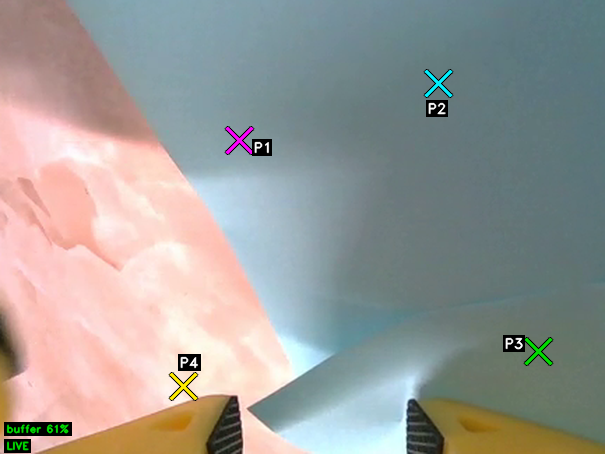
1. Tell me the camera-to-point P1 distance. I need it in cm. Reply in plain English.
9.4cm.
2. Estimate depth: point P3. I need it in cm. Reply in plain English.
Point P3 sits about 7.3cm away.
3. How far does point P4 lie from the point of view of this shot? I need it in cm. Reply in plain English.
That's 14.7cm.
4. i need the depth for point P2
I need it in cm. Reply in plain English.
I'd say 6.6cm.
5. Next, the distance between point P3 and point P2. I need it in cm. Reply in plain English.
It comes to 3.8cm.
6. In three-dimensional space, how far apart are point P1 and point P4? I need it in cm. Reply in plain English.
It comes to 8.0cm.
